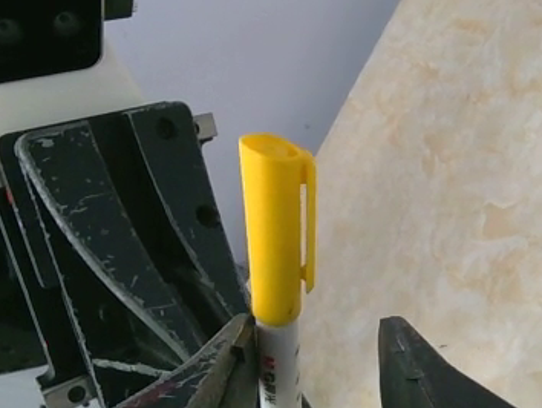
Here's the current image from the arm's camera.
Question: The yellow cap located at (277, 166) — how wide is it in reality? Give it in cm.
Answer: 1.3 centimetres.

Question: How far is the yellow cap located at (277, 166) from where the picture was taken?
a. 11.1 centimetres b. 5.8 centimetres
Answer: a

